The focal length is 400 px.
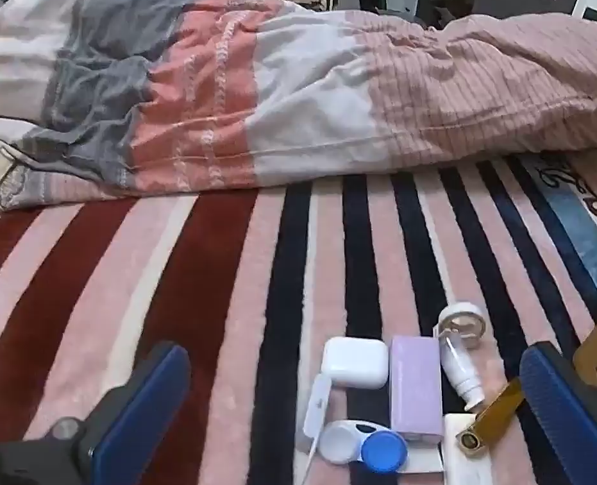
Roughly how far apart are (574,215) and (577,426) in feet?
1.699

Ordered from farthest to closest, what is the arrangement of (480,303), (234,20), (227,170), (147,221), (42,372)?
(234,20), (227,170), (147,221), (480,303), (42,372)

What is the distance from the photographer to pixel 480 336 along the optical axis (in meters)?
0.303

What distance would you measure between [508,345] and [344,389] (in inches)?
6.17

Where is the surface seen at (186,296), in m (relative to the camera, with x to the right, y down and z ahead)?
(-0.104, 0.049, 0.351)

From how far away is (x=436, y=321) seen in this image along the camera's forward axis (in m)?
0.336

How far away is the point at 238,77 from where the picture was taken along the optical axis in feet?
1.511

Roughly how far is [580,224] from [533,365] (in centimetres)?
47.9

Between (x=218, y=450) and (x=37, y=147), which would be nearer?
(x=218, y=450)

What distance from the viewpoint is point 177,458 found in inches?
9.30

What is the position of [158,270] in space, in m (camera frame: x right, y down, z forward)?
(-0.140, 0.028, 0.373)

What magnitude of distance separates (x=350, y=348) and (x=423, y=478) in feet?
0.386

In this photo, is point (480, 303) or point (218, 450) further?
point (480, 303)

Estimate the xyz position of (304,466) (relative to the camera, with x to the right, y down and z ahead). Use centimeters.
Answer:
(-0.1, 15.3, 23.9)

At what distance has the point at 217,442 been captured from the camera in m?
0.248

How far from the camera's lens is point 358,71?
0.467m

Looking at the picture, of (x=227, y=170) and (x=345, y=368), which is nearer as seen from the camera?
(x=345, y=368)

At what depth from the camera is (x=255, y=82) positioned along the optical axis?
466mm

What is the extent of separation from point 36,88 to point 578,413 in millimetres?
644

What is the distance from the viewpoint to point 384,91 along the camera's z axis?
0.462 meters

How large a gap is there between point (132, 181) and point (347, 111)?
28.0cm

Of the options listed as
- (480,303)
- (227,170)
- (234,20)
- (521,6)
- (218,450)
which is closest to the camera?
(218,450)

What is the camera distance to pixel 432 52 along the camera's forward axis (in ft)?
1.577
